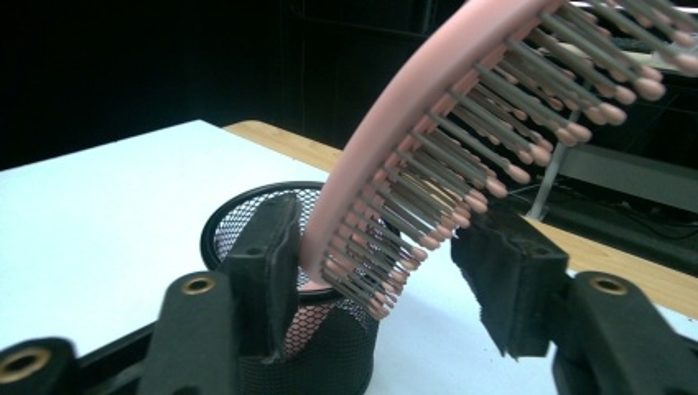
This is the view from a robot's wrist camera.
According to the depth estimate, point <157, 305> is 244 millimeters from the camera.
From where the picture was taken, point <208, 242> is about 152 millimeters away.
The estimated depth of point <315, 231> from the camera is 85 millimeters.
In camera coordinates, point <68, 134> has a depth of 960 millimeters.
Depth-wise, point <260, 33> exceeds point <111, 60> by 333 millimeters.
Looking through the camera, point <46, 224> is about 310 millimeters away.
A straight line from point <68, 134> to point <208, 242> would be 1084 millimeters long.
